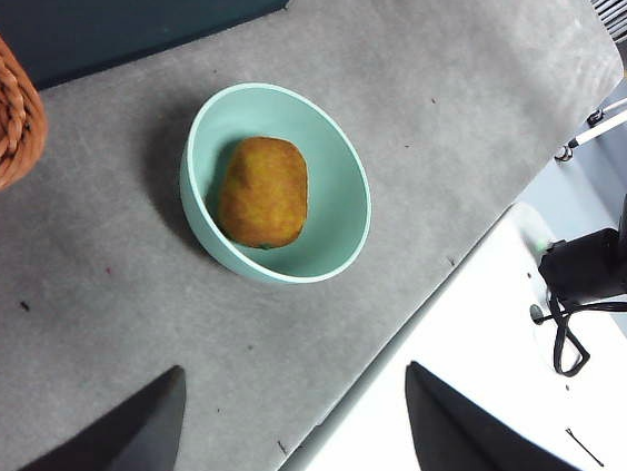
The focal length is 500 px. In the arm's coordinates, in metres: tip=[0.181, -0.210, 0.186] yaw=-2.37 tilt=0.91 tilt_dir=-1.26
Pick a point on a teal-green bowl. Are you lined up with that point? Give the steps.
Teal-green bowl: at (339, 178)
Spot straight below the gripper: (136, 437)
Error right in the image ≈ 0.101 m
Error up in the image ≈ 0.161 m
Image right, in the arm's axes = (cos(yaw), sin(yaw)) = (cos(-2.37), sin(-2.37)) = (-0.717, -0.697)
Image up, in the arm's axes = (-sin(yaw), cos(yaw)) = (0.697, -0.717)
Move = error right × image right + error up × image up = 0.101 × (-0.717, -0.697) + 0.161 × (0.697, -0.717) = (0.040, -0.186) m
Goal = tip + move = (0.181, -0.210) + (0.040, -0.186) = (0.221, -0.396) m
Length of the move = √(0.040² + (-0.186)²) = 0.190 m
Lined up (within 0.02 m)? 0.190 ≥ 0.02, so no
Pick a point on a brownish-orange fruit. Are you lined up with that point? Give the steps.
Brownish-orange fruit: at (264, 192)
Spot straight below the gripper: (136, 437)
Error right in the image ≈ 0.044 m
Error up in the image ≈ 0.130 m
Image right, in the arm's axes = (cos(yaw), sin(yaw)) = (cos(-2.37), sin(-2.37)) = (-0.717, -0.697)
Image up, in the arm's axes = (-sin(yaw), cos(yaw)) = (0.697, -0.717)
Move = error right × image right + error up × image up = 0.044 × (-0.717, -0.697) + 0.130 × (0.697, -0.717) = (0.059, -0.124) m
Goal = tip + move = (0.181, -0.210) + (0.059, -0.124) = (0.240, -0.334) m
Length of the move = √(0.059² + (-0.124)²) = 0.137 m
Lined up (within 0.02 m)? 0.137 ≥ 0.02, so no
